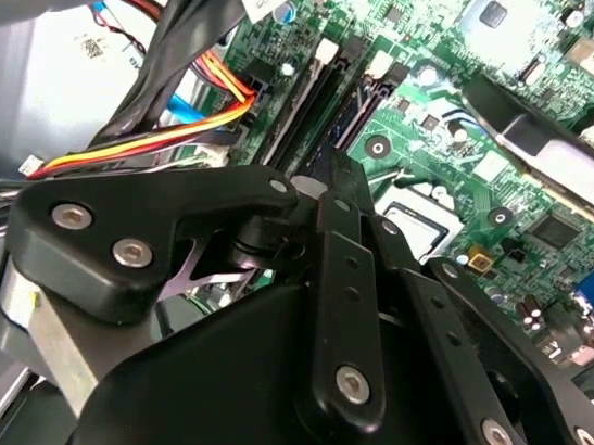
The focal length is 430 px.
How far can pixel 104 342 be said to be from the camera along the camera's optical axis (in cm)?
7.1

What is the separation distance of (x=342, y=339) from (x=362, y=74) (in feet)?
0.420

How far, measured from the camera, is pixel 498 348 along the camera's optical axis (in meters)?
0.103

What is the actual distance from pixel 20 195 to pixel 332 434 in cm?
6.4

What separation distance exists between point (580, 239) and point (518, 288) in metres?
0.042

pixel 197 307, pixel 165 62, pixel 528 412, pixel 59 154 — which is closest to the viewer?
pixel 528 412

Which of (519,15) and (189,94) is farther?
(189,94)

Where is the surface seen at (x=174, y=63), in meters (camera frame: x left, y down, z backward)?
(0.035, -0.045, -0.121)

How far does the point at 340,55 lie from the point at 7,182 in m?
0.135

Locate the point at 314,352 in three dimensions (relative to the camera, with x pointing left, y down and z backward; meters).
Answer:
(-0.003, 0.020, -0.069)

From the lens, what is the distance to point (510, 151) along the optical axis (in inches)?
5.05

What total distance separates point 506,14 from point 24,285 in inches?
7.26

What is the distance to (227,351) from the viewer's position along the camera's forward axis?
0.070 meters

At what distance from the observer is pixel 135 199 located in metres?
0.087

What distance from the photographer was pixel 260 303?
3.27 inches

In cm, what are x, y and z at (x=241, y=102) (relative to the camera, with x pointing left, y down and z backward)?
(2.1, -4.6, -16.4)

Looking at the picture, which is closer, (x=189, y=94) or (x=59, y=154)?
(x=189, y=94)

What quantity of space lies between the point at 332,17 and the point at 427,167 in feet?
0.270

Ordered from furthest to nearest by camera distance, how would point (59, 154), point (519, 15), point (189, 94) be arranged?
point (59, 154) > point (189, 94) > point (519, 15)

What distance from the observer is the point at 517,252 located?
22.0cm

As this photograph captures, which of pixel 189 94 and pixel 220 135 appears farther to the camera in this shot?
pixel 189 94

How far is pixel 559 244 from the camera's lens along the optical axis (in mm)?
222

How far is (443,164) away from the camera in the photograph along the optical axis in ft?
0.670
